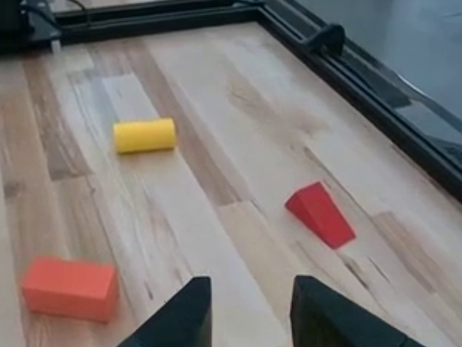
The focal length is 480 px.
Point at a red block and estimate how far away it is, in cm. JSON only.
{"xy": [311, 206], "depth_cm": 42.1}
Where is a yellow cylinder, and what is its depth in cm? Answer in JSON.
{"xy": [139, 137], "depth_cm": 48.1}
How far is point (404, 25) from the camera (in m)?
3.074
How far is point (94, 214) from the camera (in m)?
0.427
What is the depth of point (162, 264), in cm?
38.9
